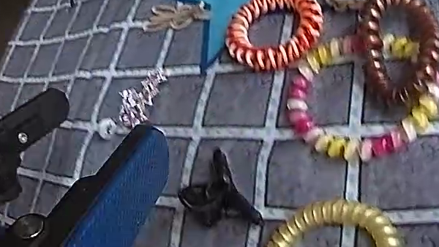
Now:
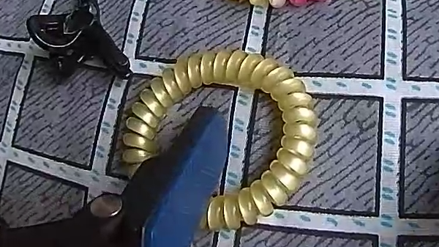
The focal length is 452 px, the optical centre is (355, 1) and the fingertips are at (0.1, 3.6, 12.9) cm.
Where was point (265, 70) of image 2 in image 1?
[361, 212]
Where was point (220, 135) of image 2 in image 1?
out of view
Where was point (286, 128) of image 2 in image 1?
out of view
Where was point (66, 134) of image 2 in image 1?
out of view
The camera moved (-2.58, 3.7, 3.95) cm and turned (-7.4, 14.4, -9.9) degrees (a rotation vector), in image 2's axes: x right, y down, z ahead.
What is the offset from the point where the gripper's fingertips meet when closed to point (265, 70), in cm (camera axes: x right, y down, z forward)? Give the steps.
Same point in image 1: (361, 212)
Lens distortion: too large to triangulate
Estimated depth ≈ 12.5 cm
Right of the camera = (x - centre x) · depth / focal length = (265 - 355) · 12.5 / 452 = -2.5 cm
Down from the camera = (y - centre y) · depth / focal length = (70 - 1) · 12.5 / 452 = 1.9 cm
From the fingertips = (right, down, depth) - fingertips = (-2.5, 1.9, 12.5) - (0.1, 3.6, 12.9) = (-2.6, -1.7, -0.4) cm
Between the fingers? maybe
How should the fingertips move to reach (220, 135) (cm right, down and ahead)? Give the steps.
Same point in image 1: out of view, so can't triangulate
Estimated depth ≈ 11.0 cm
Right of the camera ≈ -3.5 cm
Down from the camera ≈ 3.5 cm
From the fingertips = (right, down, depth) - fingertips = (-3.5, 3.5, 11.0) - (0.1, 3.6, 12.9) = (-3.6, -0.1, -1.9) cm
Between the fingers? maybe
